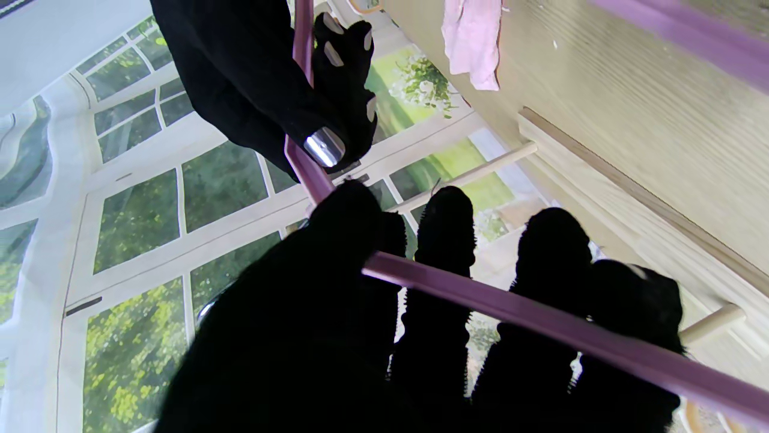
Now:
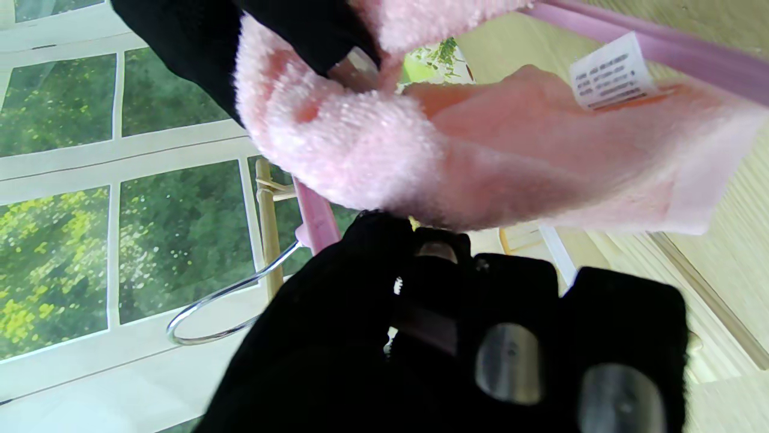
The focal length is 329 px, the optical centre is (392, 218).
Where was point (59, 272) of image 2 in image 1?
[152, 357]
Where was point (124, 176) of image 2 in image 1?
[192, 265]
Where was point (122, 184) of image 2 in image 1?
[191, 272]
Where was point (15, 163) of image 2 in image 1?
[113, 273]
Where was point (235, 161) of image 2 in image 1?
[276, 232]
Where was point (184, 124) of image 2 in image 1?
[232, 211]
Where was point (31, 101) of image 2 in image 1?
[119, 222]
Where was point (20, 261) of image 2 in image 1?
[123, 353]
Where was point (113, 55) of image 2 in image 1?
[173, 170]
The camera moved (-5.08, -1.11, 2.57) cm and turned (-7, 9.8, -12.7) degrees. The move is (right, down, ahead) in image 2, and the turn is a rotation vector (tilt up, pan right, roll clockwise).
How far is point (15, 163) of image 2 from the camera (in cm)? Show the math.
Match in image 1: (113, 273)
Lens distortion: too large to triangulate
Estimated depth ≈ 48.5 cm
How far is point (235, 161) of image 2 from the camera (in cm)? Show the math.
Match in image 1: (276, 232)
Lens distortion: small
Without the rotation = (276, 232) rotated by (7, -9.8, 12.7) degrees = (212, 157)
Shift in x = 212 − 235 = -23 px
Pixels from centre = 212 − 392 = -180 px
Depth = (focal length × move right − pixels from centre × move ahead) ÷ shift = (329 × (-5.08) − (-180) × 2.57) ÷ (-23) = (-1671.32 − (-462.6)) ÷ (-23) = -1208.72 ÷ (-23) = 52.6 cm
